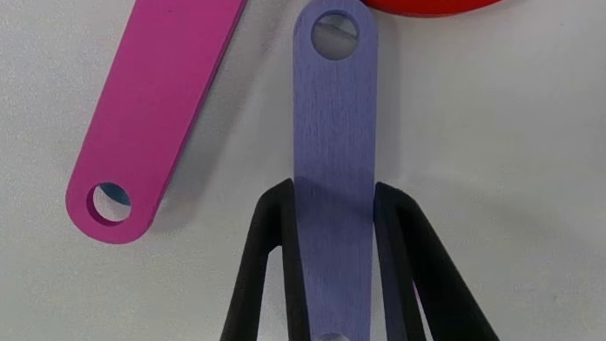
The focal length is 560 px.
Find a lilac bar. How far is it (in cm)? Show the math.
Pixel: (335, 133)
Opposite edges: (294, 187), (374, 189)
Span in pixels = √((374 - 294)² + (189 - 187)²) = 80 px
Real span ≈ 1.7 cm
Depth = focal length × real span / span in pixels = 560 × 1.7 / 80 = 11.9 cm
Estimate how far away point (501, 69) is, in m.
0.127
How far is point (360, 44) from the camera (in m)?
0.118
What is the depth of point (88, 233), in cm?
12.9
